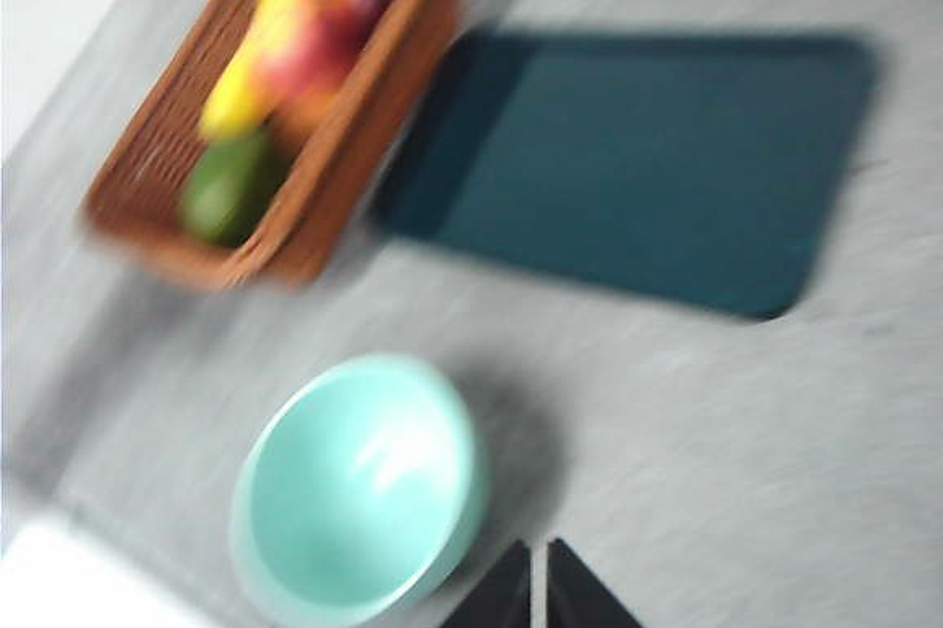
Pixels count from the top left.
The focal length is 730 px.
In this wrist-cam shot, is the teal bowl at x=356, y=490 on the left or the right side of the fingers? left
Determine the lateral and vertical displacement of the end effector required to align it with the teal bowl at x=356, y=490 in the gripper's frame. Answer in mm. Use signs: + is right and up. (-93, -115)
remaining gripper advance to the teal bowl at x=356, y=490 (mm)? 231
